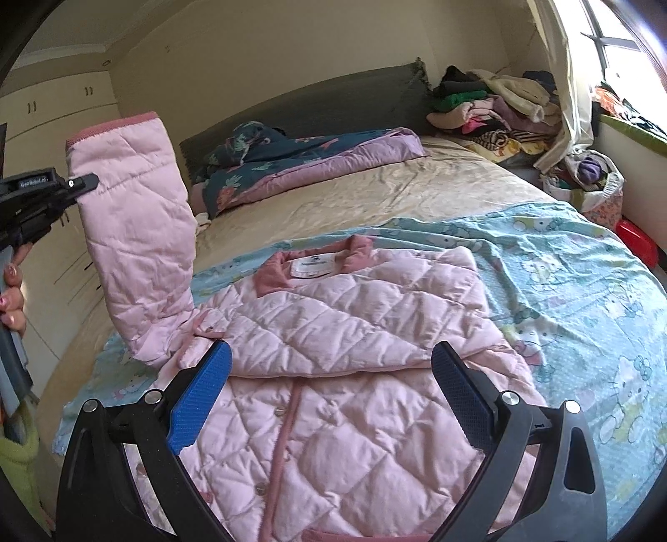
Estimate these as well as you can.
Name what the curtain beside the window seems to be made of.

fabric

Determine the additional camera distance of the surface at 202,299 over the surface at 205,330. (Unit: cm) Reply in plain English.

18.7 centimeters, approximately.

The surface at 248,293 is how far from the camera in cm? Reply in plain English.

Roughly 48.1 centimeters from the viewpoint.

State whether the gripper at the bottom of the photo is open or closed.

The gripper is open.

How far is the pink quilted jacket at 333,354 from where the picture was taken in cm? Reply in plain English.

Depth: 27.8 centimeters.

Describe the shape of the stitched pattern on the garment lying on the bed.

diamond shapes

